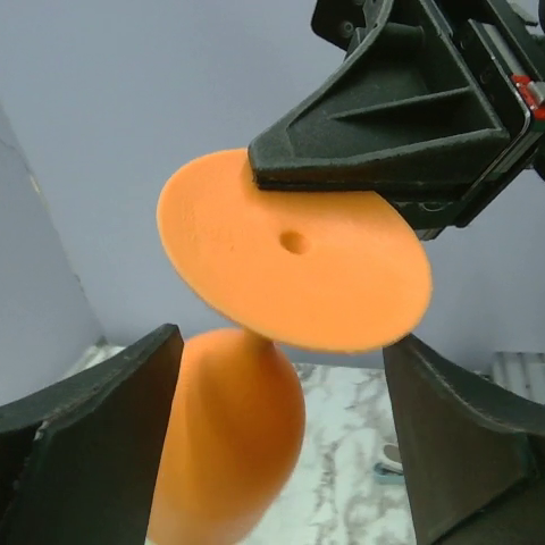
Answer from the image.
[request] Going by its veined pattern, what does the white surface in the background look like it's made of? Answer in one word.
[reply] Marble
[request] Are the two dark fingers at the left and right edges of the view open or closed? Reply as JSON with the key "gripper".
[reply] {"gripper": "open"}
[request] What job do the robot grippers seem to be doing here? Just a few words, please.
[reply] Handling an orange object
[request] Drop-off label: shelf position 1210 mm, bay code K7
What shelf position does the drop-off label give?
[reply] The label gives a shelf position of 1210 mm.
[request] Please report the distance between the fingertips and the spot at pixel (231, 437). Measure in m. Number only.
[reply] 0.04
